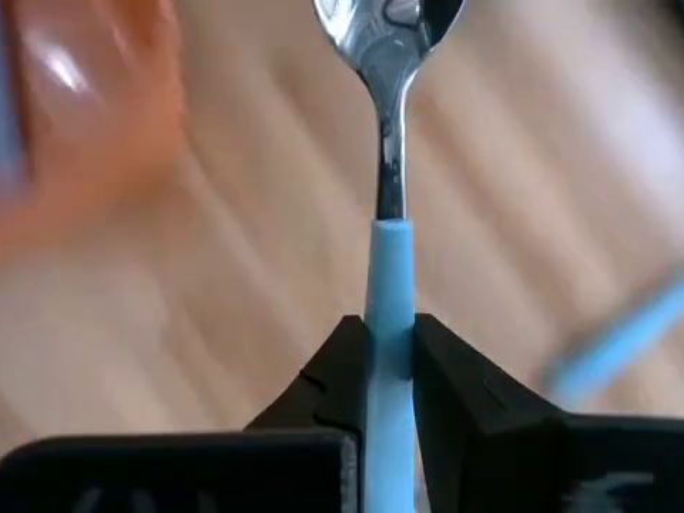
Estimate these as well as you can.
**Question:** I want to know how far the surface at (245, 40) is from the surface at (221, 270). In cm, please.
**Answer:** 10.4 cm

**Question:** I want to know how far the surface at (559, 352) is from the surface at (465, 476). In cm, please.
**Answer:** 17.1 cm

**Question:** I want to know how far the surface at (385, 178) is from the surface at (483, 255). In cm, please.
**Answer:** 13.1 cm

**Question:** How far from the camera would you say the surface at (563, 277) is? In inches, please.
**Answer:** 8.6 in

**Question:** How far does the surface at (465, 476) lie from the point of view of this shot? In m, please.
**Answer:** 0.067 m

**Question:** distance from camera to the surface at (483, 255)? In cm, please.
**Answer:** 21.4 cm

